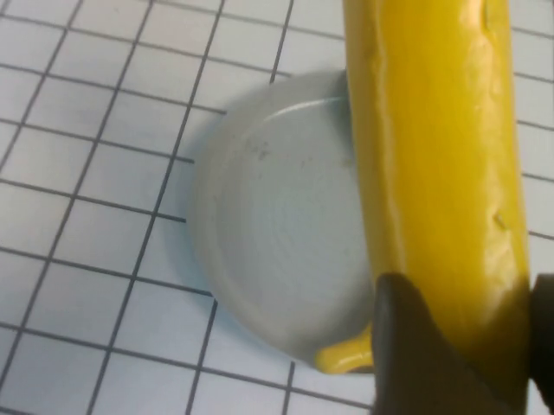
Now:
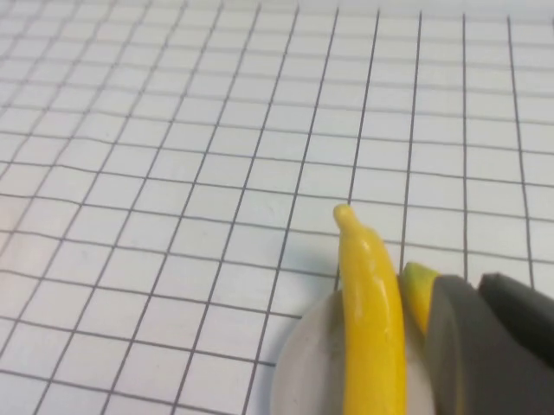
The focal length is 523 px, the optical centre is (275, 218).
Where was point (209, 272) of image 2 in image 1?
[118, 53]
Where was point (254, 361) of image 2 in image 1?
[171, 157]
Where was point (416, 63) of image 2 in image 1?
out of view
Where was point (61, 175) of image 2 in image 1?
out of view
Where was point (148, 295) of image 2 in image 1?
[42, 74]
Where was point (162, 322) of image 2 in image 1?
[59, 107]
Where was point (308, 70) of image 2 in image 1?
out of view
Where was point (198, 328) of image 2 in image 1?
[105, 117]
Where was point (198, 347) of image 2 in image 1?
[104, 138]
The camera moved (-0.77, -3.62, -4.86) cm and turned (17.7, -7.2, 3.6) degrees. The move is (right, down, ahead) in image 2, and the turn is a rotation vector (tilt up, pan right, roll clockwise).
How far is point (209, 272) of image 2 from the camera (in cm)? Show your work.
Match in image 1: (118, 53)
Lens distortion: small
Corrected for the turn = (118, 53) rotated by (-17.7, 7.2, -3.6) degrees = (189, 229)
Parallax in y = 229 - 272 = -43 px
Pixels from centre = 229 - 218 = 11 px
Depth = (focal length * move down - pixels from centre * move ahead) / parallax = (523 * (-3.62) - 11 * (-4.86)) / (-43) = (-1893.26 - (-53.46)) / (-43) = -1839.8 / (-43) = 42.8 cm
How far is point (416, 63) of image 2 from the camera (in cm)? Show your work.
Match in image 1: out of view, so can't triangulate
Depth by eye ≈ 57.7 cm
